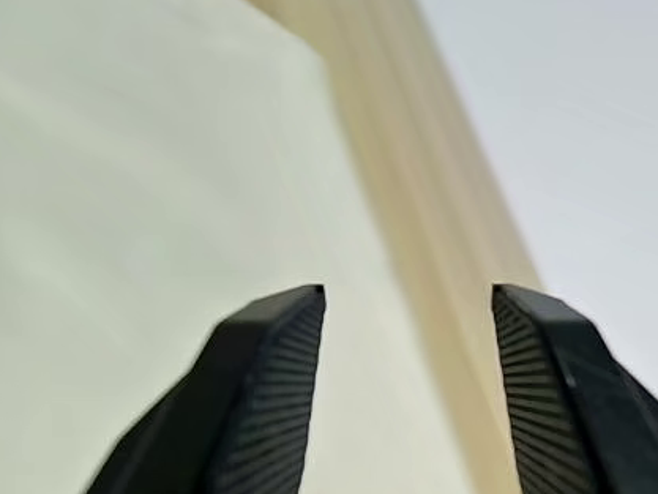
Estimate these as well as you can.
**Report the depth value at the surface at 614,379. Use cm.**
around 6.1 centimetres

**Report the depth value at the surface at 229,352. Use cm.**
around 6.9 centimetres

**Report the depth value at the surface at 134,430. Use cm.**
around 6.3 centimetres

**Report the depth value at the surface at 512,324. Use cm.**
around 7.9 centimetres

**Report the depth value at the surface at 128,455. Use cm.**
around 6.2 centimetres

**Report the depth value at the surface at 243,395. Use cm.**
around 6.2 centimetres

